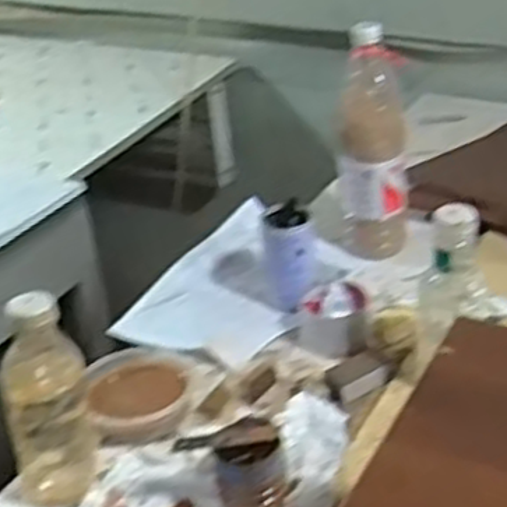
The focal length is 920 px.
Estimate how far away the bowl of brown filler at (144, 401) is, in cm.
101.0
